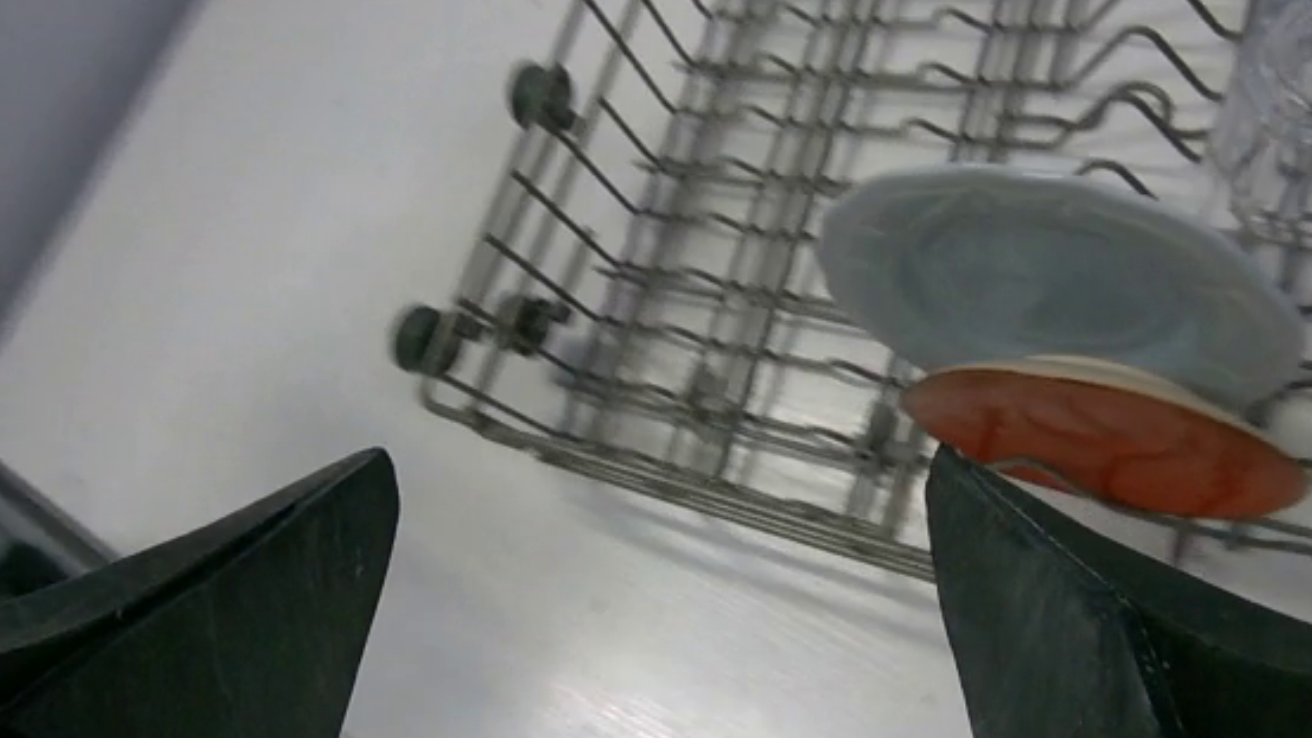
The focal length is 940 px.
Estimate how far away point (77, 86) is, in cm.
71.3
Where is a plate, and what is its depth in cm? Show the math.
Location: (964, 264)
Edge pixels: (820, 249), (1296, 309)
Span in the image = sqrt((1296 - 820)^2 + (309 - 249)^2) = 480 px
Actual span: about 13.8 cm
Depth = focal length * actual span / span in the image = 940 * 13.8 / 480 = 27.0 cm
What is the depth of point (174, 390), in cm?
58.5
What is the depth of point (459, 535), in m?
0.453
